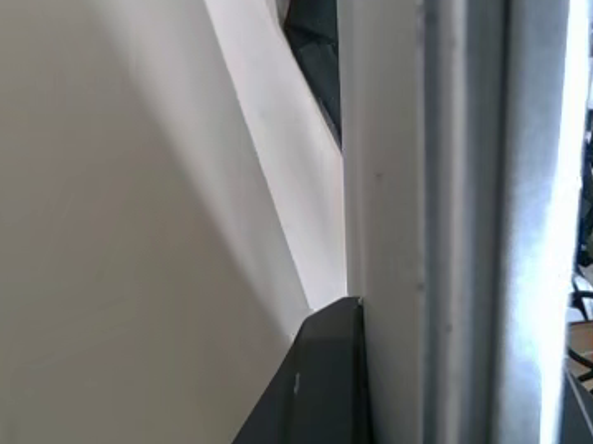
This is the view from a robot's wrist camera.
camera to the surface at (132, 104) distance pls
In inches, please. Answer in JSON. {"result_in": 7.4}
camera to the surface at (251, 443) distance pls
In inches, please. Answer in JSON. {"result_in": 2.6}
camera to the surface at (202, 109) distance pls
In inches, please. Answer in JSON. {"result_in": 8.9}
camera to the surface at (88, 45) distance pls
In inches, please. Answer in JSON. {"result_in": 7.1}
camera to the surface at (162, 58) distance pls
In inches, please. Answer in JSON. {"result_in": 8.4}
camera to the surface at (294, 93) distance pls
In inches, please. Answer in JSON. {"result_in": 12.7}
